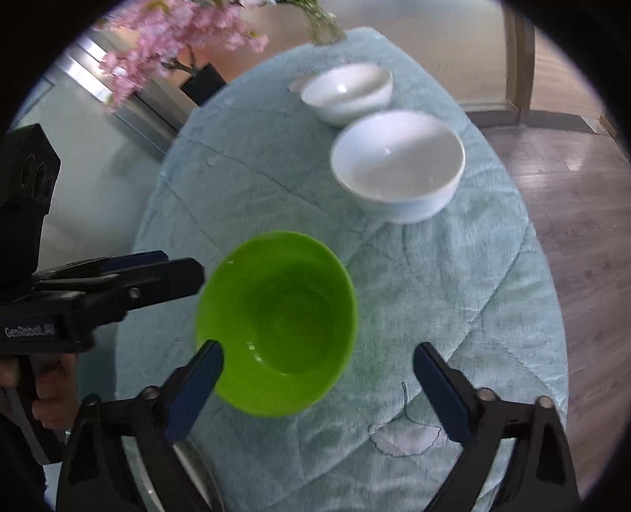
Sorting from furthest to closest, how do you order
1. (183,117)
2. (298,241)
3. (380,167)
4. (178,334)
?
(183,117) > (178,334) > (380,167) > (298,241)

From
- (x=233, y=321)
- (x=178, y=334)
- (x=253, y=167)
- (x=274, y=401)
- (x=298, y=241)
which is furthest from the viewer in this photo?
(x=253, y=167)

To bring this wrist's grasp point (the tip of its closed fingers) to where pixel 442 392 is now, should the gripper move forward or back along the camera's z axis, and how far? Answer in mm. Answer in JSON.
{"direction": "back", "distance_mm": 53}

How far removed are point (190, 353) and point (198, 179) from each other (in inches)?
11.08

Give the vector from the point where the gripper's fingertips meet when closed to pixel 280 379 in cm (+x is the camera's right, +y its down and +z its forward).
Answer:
(-2.8, 4.3, 3.5)

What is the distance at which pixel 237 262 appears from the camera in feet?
0.585

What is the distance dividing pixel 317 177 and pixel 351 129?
71 millimetres

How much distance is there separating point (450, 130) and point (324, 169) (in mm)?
136

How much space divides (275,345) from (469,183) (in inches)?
8.38

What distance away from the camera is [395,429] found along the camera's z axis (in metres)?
0.132

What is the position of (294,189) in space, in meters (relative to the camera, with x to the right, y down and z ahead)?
(-0.024, -0.086, 0.243)

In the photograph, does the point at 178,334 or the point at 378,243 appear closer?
the point at 378,243

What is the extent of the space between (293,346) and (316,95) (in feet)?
0.932

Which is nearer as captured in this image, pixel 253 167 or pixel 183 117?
pixel 253 167

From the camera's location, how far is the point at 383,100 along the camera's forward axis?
0.212 meters

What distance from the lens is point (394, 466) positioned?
0.121 m

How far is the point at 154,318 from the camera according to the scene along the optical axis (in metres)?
0.277

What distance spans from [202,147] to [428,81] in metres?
0.417

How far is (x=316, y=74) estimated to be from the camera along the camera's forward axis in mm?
342

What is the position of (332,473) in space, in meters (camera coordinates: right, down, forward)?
(0.011, 0.152, 0.134)

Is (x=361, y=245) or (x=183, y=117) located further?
(x=183, y=117)

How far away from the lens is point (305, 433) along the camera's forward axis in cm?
15.5

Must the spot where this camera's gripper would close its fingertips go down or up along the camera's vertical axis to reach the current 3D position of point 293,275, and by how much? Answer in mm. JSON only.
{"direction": "up", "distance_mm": 33}

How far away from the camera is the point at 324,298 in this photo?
0.182 m

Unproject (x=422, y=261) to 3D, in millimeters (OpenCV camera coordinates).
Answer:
(78, -8, 166)

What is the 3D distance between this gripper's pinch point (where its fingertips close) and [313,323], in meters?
0.052

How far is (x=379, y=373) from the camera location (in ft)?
0.498
